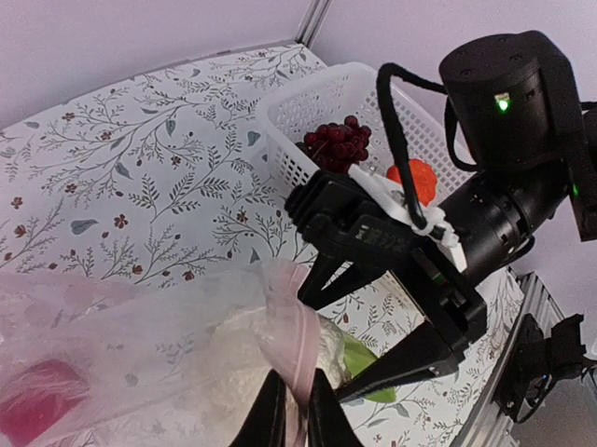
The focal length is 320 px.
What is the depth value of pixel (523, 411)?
Maybe 366 millimeters.

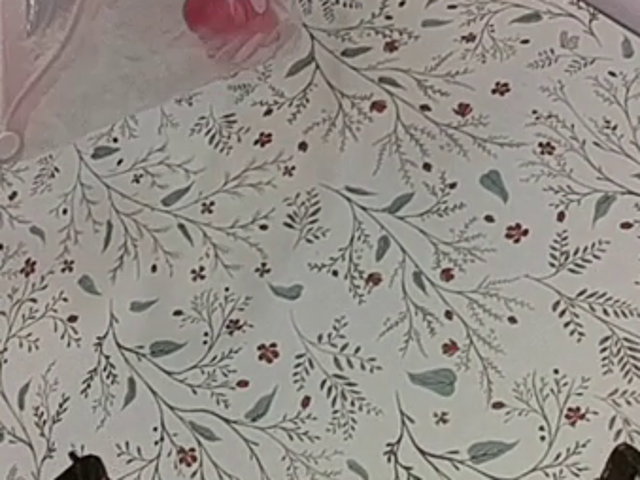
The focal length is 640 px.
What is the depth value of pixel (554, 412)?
Maybe 391 millimeters.

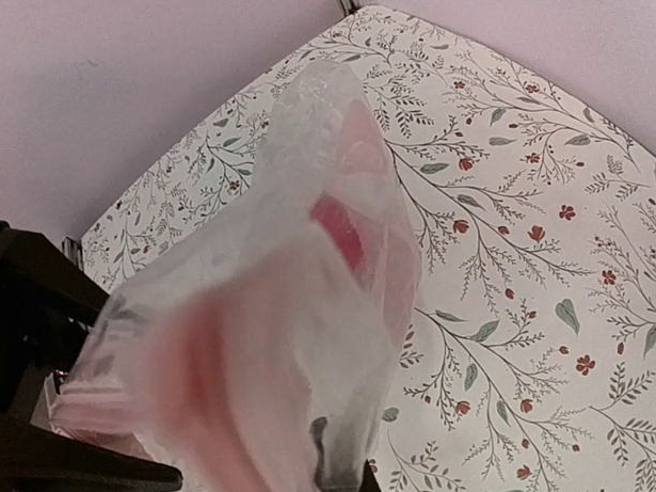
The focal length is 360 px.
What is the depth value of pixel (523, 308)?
Maybe 277 millimeters.

